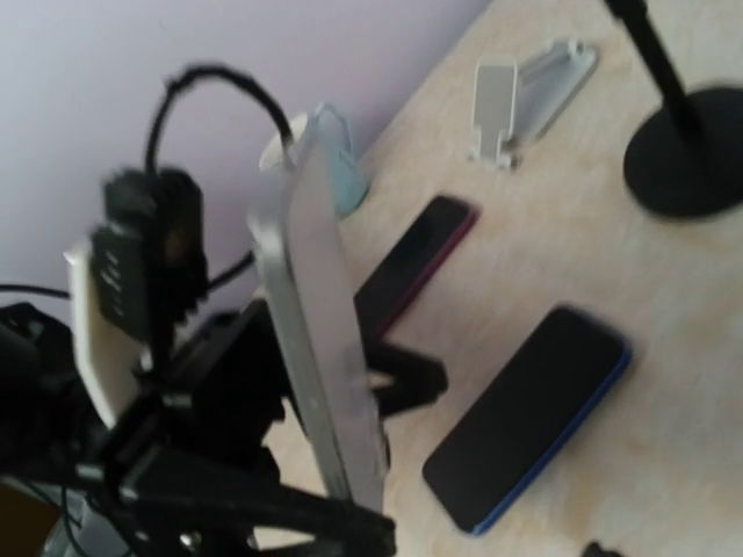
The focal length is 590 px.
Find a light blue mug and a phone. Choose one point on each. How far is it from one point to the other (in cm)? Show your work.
Light blue mug: at (350, 185), depth: about 67.0 cm
Phone: at (571, 360), depth: about 33.5 cm
Gap across the image: about 20.8 cm
Depth gap = 67.0 - 33.5 = 33.5 cm
Total distance = sqrt(gap across the image^2 + depth gap^2) = sqrt(20.8^2 + 33.5^2) = 39.4 cm
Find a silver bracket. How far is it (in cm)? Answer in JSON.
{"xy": [512, 93], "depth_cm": 48.0}
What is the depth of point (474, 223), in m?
0.502
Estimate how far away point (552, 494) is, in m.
0.305
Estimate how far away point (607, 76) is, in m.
0.482
